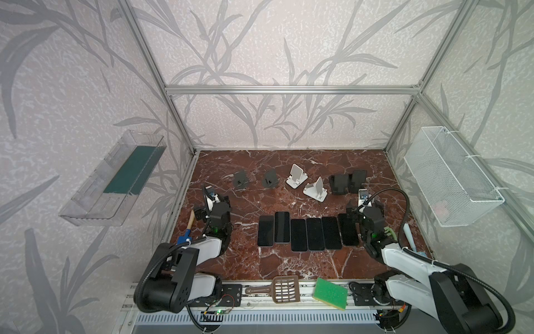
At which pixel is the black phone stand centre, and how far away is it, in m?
(338, 181), 1.005 m
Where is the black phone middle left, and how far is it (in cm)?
(266, 224), 93.6 cm
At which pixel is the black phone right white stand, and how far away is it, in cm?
(332, 234), 89.9 cm
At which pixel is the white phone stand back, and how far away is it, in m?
(298, 177), 1.037 m
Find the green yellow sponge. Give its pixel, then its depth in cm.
(331, 293), 74.5 cm
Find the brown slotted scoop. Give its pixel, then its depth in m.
(285, 289), 0.774 m
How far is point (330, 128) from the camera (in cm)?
119.0
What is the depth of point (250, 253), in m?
0.858
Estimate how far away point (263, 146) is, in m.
1.280
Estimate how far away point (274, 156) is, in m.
1.218
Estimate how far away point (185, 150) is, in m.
1.232
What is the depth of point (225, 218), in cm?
69.7
